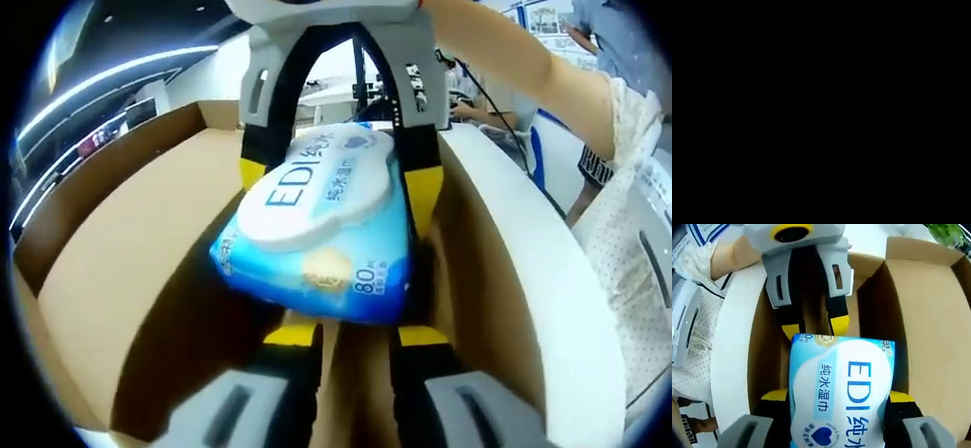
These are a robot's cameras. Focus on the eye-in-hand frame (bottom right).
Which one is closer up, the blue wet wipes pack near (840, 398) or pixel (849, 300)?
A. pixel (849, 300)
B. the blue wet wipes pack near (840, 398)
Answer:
B.
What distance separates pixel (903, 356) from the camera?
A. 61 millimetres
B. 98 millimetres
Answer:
B.
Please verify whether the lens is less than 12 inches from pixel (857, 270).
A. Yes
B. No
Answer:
A.
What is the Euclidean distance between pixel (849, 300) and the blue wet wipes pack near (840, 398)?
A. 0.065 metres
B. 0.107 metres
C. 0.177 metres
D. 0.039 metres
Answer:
C.
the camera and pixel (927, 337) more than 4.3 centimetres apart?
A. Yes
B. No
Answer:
A.
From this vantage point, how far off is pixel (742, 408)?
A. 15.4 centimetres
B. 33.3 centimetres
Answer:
A.
